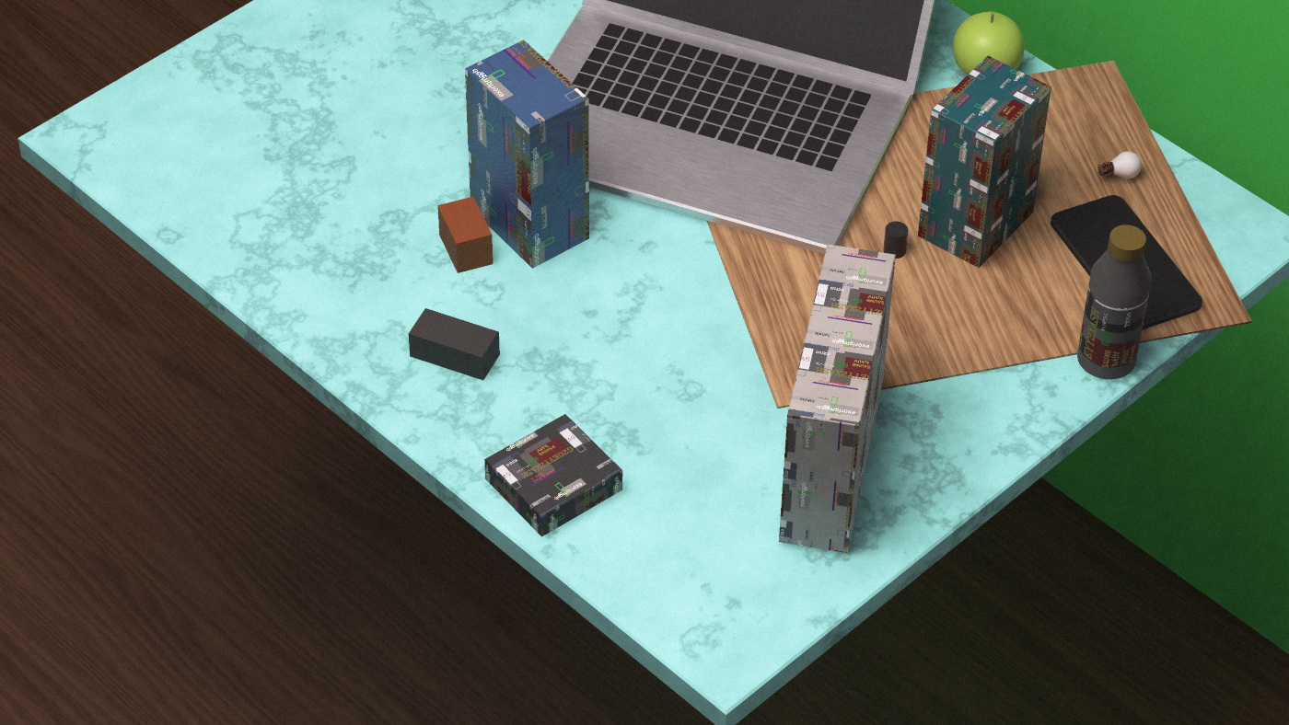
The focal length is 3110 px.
How far from the camera would you say the box at 528,153 is? A rough figure will do. Say it as you would aloud.
Two hundred sixty-five centimetres
Nearer to camera: the point at 1005,11, or the point at 499,458?
The point at 499,458
I want to know how far the point at 517,459 is from the camera. A rough figure will do. Say it as you would aloud.
Two hundred fifty-seven centimetres
Say the depth of the point at 1061,63. A rough figure will do. Say it as you would aloud.
Three hundred thirty-one centimetres
farther from camera: the point at 374,673 or the point at 545,178?
The point at 374,673
What distance separates the point at 961,2 from the camera? A rough figure will do. Say it as you would aloud.
Three hundred thirty-eight centimetres
what is distance between the point at 961,2 and the box at 528,153
A rough figure will do. Say it as you would aloud.
Eighty-eight centimetres
What is the distance between the point at 545,178 and the point at 1061,63, measured point to point? A rough figure will do. Say it as you would aloud.
Eighty-four centimetres
